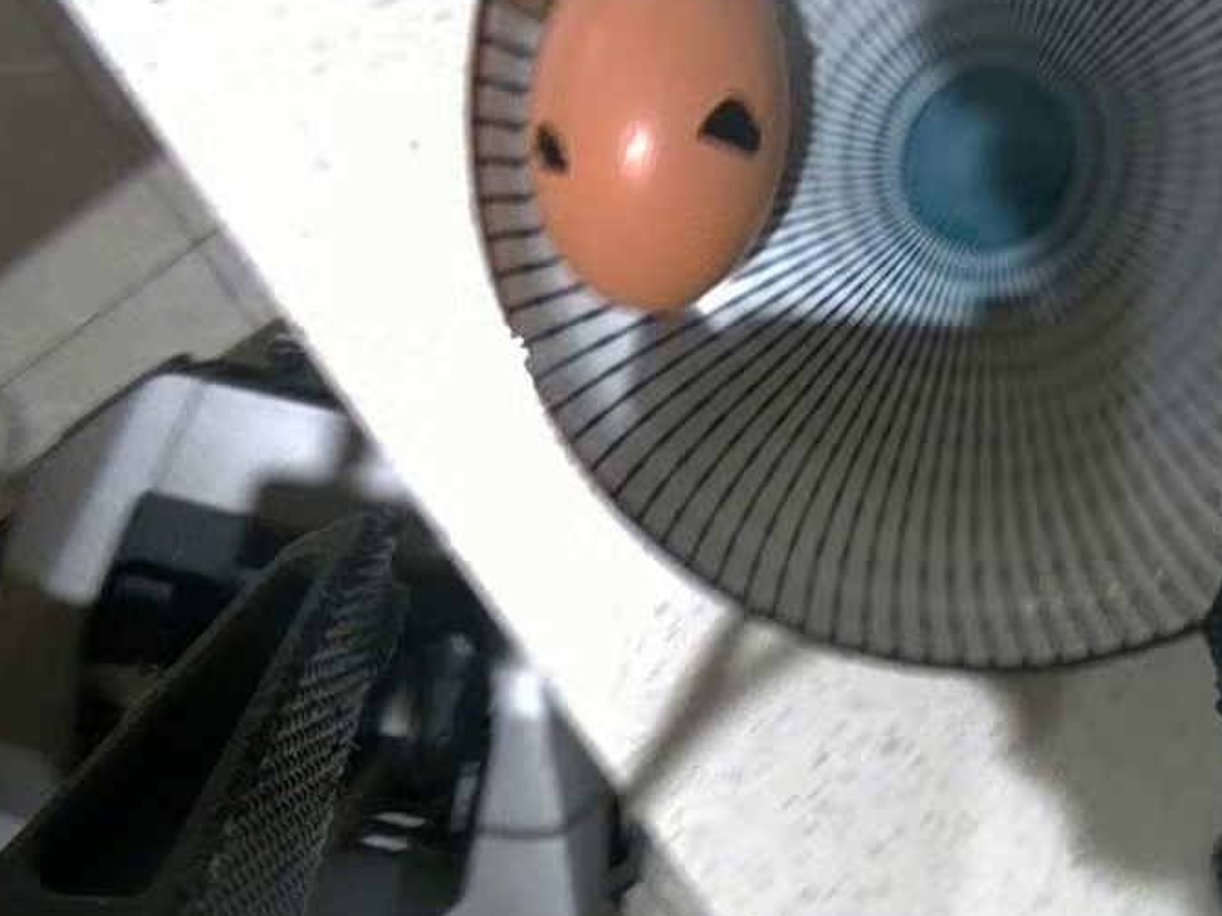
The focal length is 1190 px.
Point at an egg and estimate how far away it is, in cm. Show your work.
Location: (658, 138)
Edge pixels: (528, 144), (792, 144)
Size in the image = 792 - 528 = 264 px
Physical size ≈ 4.1 cm
Distance from the camera = focal length * physical size / size in the image = 1190 * 4.1 / 264 = 18.5 cm
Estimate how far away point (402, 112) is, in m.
0.218
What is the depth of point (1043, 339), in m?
0.222
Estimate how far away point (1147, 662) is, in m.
0.254
